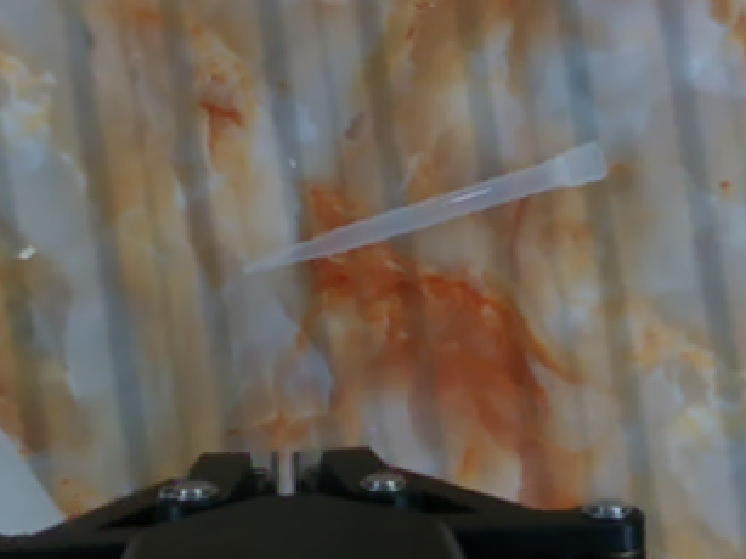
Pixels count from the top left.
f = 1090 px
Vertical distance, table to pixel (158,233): 0.000 m.
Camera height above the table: 0.450 m.
